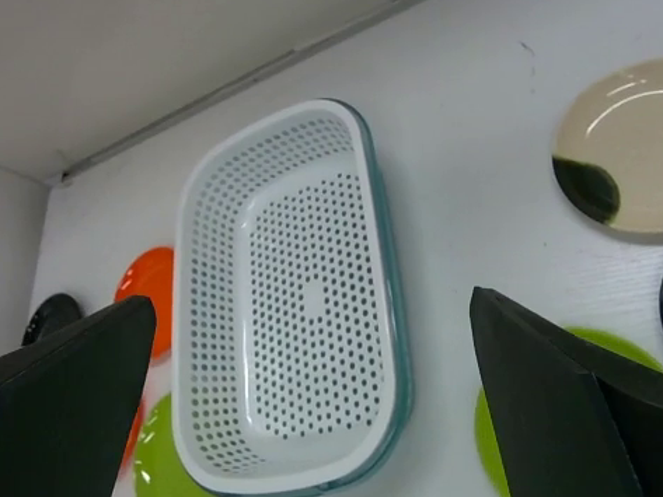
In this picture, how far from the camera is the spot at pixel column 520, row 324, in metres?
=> 0.114 metres.
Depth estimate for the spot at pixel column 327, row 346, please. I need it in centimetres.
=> 55.4 centimetres.
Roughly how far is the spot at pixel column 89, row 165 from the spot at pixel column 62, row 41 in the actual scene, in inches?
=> 11.4 inches.
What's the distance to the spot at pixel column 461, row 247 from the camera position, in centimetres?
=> 51.3 centimetres.
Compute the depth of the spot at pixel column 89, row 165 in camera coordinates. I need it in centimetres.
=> 95.6 centimetres.
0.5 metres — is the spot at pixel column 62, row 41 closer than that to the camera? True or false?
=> False.
